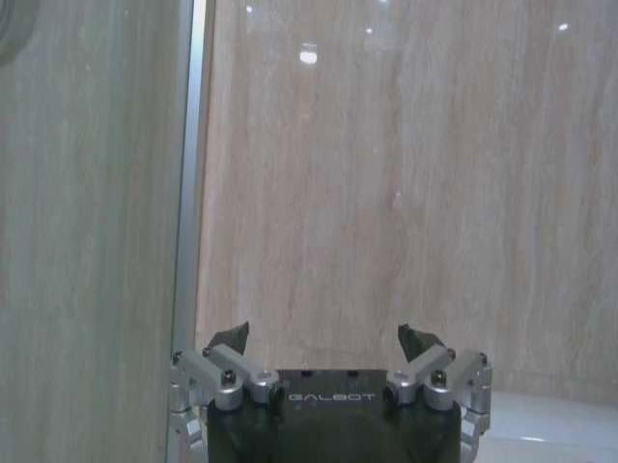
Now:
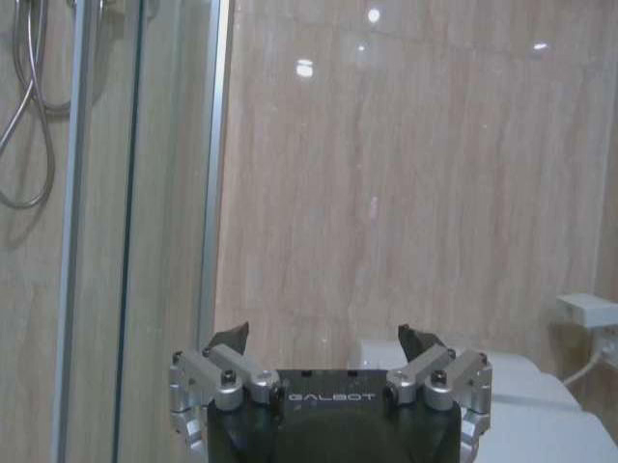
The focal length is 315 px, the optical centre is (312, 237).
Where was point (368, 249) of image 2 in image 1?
[409, 255]
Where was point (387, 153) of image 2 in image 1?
[437, 121]
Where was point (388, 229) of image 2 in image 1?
[437, 227]
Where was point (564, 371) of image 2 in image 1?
out of view
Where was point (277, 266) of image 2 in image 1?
[283, 279]
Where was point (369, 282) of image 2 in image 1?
[410, 301]
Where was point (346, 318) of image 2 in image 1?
[378, 351]
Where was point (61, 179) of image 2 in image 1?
out of view
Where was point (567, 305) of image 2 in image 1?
out of view
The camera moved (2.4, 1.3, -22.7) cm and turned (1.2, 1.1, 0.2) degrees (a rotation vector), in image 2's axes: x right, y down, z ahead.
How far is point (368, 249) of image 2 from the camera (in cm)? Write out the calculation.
Match in image 1: (409, 255)
Lens distortion: small
With the camera's turn undone = (409, 255) rotated by (-1.2, -1.1, -0.2) degrees = (403, 261)
Shift in x = 403 - 368 = 35 px
Pixels from centre = 403 - 312 = 91 px
Depth = (focal length · move right - pixels from centre · move ahead) / shift = (315 · 2.4 - 91 · (-22.7)) / 35 = (756 - (-2065.7)) / 35 = 2821.7 / 35 = 80.6 cm
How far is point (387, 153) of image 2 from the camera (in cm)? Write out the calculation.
Match in image 1: (437, 121)
Lens distortion: small, but non-square pixels can throw off triangulation
Depth ≈ 81.1 cm
